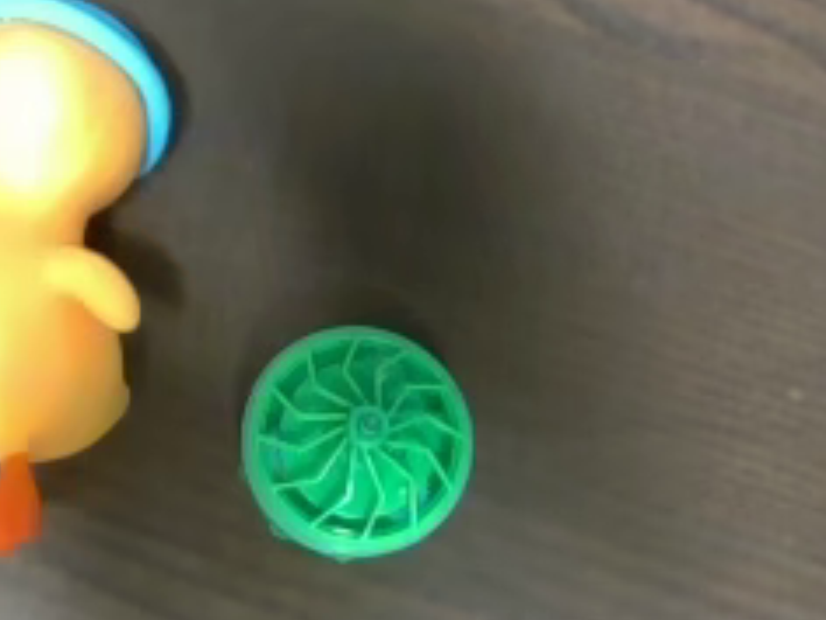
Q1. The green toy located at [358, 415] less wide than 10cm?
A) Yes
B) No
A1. A

